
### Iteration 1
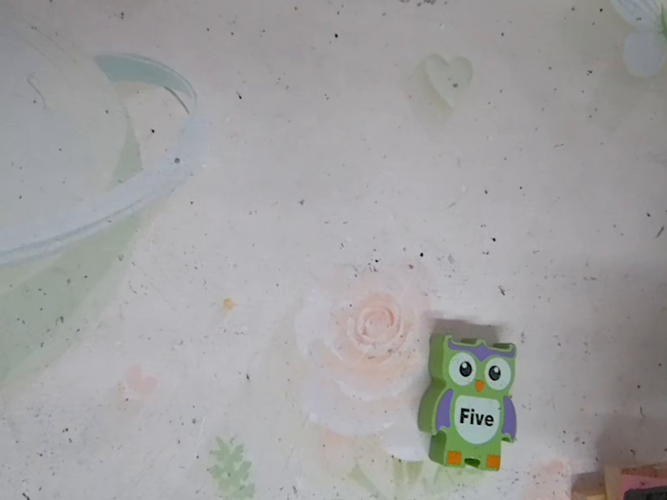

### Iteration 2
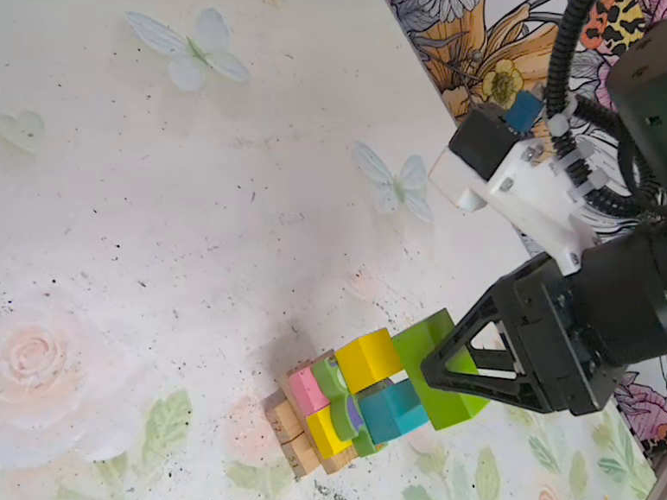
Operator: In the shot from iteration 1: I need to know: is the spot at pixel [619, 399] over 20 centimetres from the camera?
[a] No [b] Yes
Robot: [b]

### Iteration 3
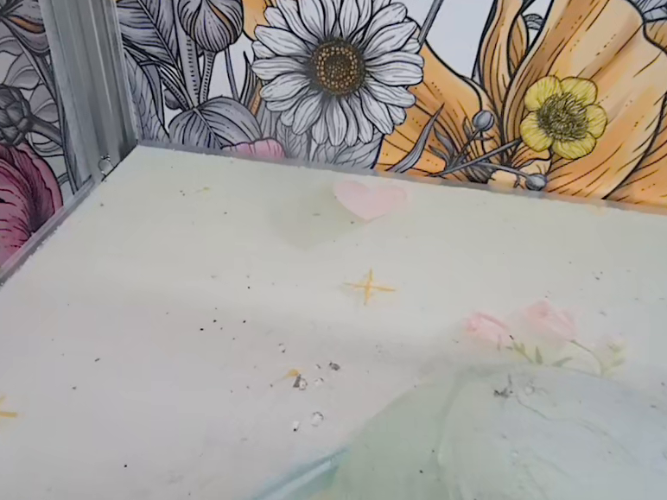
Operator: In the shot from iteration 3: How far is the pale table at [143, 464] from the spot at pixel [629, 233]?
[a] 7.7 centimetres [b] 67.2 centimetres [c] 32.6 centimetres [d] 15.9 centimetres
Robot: [c]
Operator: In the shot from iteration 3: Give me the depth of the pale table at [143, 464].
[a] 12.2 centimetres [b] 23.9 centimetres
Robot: [b]
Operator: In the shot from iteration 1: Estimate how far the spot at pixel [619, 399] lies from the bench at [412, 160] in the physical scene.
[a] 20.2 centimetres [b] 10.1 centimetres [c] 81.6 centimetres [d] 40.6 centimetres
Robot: [a]
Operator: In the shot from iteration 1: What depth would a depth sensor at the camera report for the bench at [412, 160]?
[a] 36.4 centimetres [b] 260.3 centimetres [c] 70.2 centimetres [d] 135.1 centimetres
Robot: [a]
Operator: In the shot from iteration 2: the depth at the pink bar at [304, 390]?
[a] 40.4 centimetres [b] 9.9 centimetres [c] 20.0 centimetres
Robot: [a]
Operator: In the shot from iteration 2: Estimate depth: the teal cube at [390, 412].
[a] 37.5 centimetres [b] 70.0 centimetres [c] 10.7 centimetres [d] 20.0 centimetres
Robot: [a]
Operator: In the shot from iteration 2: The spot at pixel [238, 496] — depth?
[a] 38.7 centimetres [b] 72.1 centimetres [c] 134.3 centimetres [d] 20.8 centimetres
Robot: [a]
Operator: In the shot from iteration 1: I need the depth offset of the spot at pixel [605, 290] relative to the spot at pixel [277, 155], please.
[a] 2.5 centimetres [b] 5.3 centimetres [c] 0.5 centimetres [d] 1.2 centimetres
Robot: [b]
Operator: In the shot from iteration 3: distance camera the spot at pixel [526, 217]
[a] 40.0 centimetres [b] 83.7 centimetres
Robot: [a]
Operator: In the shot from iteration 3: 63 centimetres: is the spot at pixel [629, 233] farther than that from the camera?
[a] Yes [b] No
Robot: [b]
